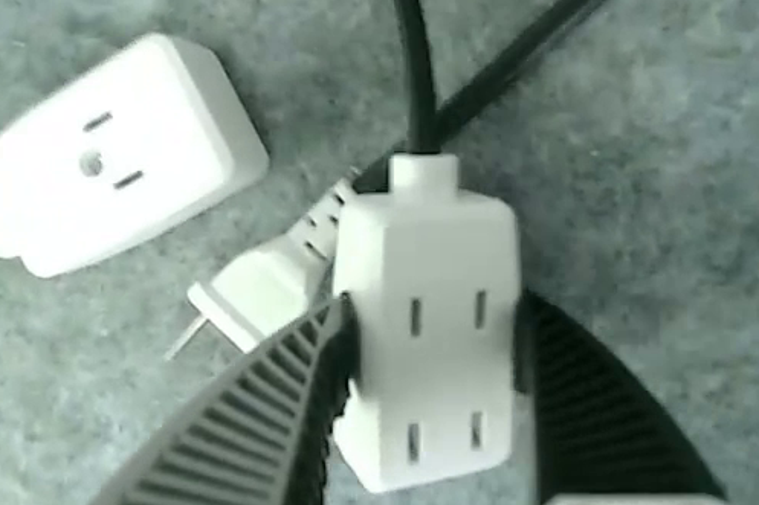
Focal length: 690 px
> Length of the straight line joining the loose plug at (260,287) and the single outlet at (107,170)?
I'd say 3 centimetres.
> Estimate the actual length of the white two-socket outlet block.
Around 5 centimetres, longest side.
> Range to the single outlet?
Estimated at 12 centimetres.
